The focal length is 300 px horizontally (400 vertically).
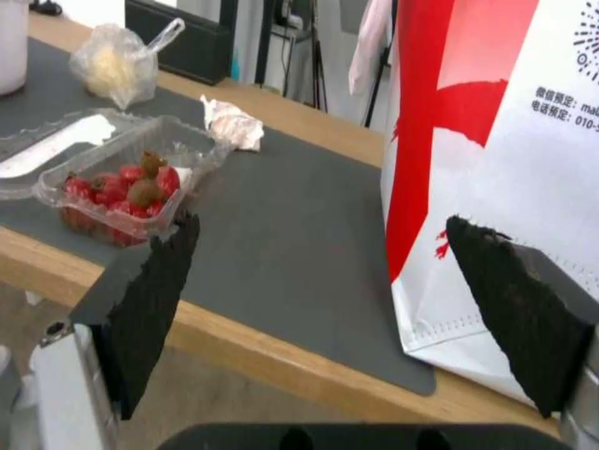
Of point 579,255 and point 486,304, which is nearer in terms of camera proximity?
point 486,304

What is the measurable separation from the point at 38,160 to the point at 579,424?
0.40 meters

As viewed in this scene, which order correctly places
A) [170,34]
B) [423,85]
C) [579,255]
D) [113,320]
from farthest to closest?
1. [170,34]
2. [423,85]
3. [579,255]
4. [113,320]

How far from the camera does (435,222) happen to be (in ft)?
0.74

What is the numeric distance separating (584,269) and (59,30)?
0.94 meters

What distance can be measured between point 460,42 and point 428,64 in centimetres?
2.8

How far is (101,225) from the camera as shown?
0.25 m

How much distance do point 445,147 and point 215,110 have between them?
33.3 cm

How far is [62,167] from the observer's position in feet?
0.83

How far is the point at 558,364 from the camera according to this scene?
0.252 feet

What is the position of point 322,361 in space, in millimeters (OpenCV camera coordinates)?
(17, 80, 236)

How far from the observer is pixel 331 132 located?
2.219ft

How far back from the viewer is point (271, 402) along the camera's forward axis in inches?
41.44

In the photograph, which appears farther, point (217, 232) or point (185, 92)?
point (185, 92)

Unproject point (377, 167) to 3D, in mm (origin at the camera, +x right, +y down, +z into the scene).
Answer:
(152, -84, 595)

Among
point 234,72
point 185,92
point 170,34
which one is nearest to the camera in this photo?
point 170,34

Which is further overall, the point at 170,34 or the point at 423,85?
the point at 170,34

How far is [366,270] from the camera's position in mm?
336

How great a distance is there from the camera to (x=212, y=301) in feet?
0.81

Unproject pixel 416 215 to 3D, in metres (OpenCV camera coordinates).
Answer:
(0.093, -0.005, 0.241)

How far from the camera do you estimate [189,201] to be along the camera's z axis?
332 millimetres

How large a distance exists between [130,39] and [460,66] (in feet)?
1.65

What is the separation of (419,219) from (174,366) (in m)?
1.02
